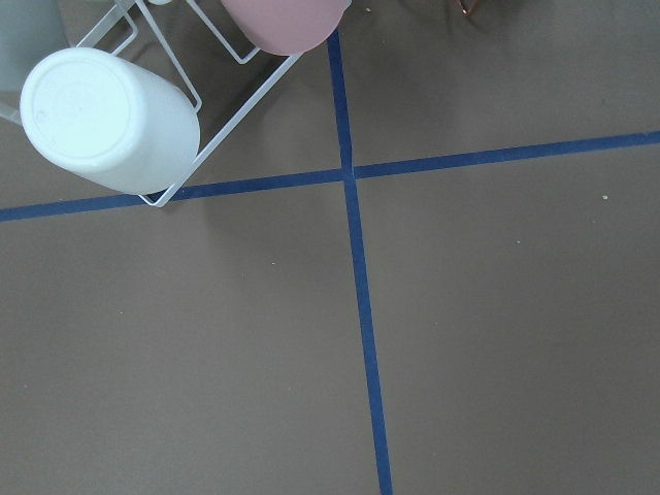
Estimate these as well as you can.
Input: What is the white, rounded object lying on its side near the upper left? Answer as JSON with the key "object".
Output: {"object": "cup"}
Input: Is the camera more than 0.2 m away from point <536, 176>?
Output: Yes.
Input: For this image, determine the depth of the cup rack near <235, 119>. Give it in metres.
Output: 0.38
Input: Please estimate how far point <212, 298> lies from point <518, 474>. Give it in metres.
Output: 0.28
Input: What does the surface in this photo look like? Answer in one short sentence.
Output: It is a flat, dull grey-brown surface marked with crossing blue lines.
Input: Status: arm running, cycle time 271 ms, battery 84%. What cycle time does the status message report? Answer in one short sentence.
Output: The reported cycle time is 271 ms.
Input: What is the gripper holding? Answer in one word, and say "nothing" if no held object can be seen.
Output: Nothing
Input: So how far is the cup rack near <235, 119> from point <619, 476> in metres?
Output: 0.42
